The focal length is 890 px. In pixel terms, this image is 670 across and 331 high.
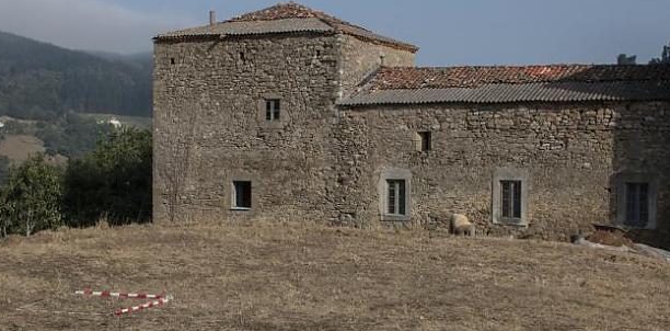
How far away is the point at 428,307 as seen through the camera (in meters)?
12.8

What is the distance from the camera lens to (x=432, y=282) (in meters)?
15.0

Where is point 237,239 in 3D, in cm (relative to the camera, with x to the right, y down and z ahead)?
(-221, 166, 2004)

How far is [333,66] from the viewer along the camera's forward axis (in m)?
24.0

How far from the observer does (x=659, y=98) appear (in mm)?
20157

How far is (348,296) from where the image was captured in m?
13.7

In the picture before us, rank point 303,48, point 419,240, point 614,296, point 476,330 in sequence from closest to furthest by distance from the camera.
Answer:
1. point 476,330
2. point 614,296
3. point 419,240
4. point 303,48

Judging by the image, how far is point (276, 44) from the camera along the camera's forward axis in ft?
80.7

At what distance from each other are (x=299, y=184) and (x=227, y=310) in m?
11.8

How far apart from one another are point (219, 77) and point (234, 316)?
1399 centimetres

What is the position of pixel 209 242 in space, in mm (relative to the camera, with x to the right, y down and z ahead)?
(-2747, 1693, 19523)

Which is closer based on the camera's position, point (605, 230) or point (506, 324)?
point (506, 324)

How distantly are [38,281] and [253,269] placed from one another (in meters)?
3.72

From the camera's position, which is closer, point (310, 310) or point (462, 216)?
point (310, 310)

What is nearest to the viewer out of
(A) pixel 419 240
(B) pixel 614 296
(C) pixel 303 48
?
(B) pixel 614 296

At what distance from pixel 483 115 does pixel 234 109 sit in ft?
23.7

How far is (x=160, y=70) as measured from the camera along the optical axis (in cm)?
2622

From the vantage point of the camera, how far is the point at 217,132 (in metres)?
25.4

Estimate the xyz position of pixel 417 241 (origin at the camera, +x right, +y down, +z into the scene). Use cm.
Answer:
(186, 171, 1988)

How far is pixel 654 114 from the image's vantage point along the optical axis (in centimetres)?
2025

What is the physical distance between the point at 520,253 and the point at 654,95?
17.7ft

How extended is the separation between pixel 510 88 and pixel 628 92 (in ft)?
10.1
